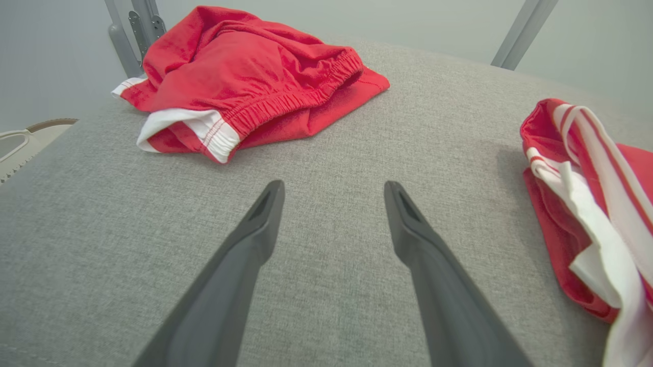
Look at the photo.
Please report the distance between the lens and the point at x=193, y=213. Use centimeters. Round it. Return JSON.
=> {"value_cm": 16}
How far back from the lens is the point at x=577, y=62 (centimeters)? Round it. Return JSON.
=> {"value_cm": 62}
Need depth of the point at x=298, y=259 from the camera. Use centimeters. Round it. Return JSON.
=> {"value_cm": 14}
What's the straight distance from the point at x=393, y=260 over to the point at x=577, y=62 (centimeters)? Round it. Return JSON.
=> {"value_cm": 87}
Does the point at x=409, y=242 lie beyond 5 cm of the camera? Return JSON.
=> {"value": true}
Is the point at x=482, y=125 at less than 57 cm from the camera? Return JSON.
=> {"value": true}
